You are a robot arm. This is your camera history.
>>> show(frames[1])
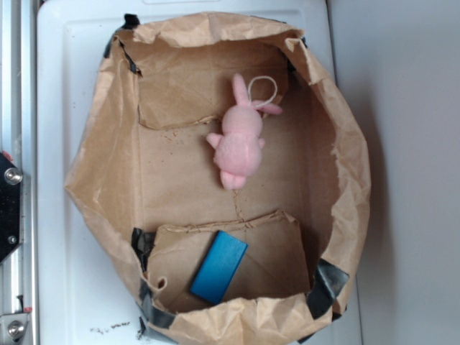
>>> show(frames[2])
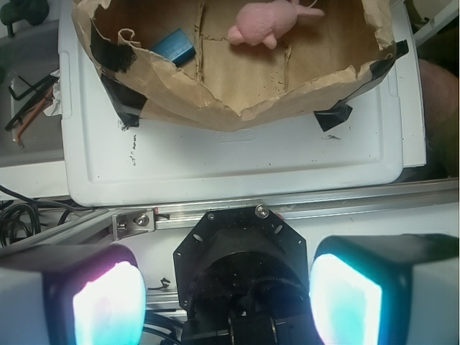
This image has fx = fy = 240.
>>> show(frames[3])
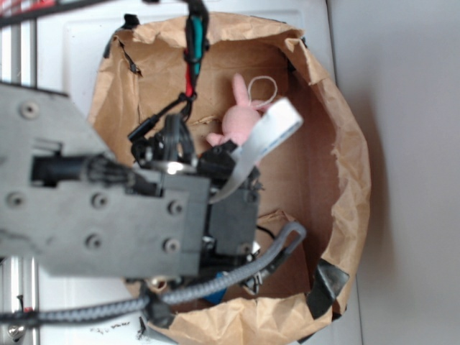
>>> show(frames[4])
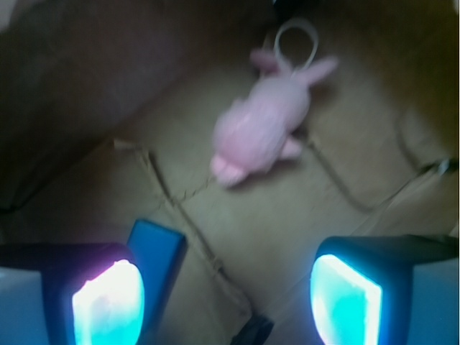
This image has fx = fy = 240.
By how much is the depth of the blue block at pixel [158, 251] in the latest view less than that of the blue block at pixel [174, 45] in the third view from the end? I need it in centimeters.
12.3
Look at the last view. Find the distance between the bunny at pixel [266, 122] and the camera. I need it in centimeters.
13.7
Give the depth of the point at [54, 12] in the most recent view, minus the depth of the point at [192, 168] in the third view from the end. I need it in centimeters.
-19.6
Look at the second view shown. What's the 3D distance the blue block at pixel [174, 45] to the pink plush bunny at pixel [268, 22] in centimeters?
11.0
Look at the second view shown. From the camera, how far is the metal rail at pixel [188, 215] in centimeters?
29.8
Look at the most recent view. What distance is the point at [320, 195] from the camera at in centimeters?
17.1
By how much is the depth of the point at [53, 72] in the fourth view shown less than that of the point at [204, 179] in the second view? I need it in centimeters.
17.2
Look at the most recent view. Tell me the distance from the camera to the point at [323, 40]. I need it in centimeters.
17.8
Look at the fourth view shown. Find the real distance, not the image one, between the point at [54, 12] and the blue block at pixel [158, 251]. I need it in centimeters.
13.9
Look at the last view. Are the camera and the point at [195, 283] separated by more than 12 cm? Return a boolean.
true
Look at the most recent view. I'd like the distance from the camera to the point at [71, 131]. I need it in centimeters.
15.9
